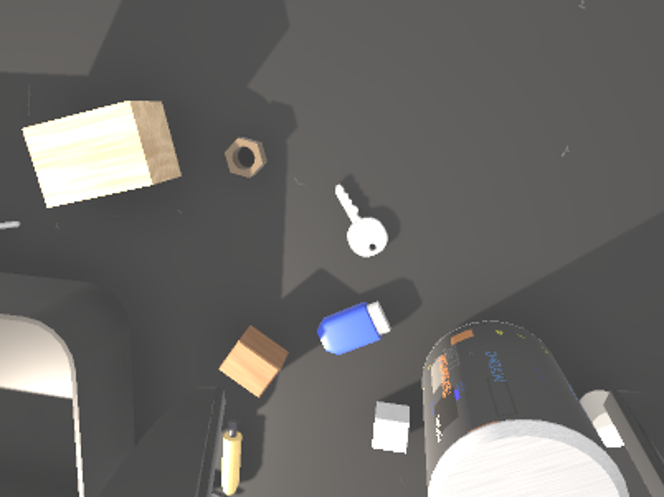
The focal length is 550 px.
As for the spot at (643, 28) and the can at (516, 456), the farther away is the spot at (643, 28).
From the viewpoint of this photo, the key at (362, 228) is 30.6 cm away.
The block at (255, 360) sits 31.1 cm from the camera.
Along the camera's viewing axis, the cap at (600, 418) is 29.5 cm out.
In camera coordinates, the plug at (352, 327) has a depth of 31.3 cm.
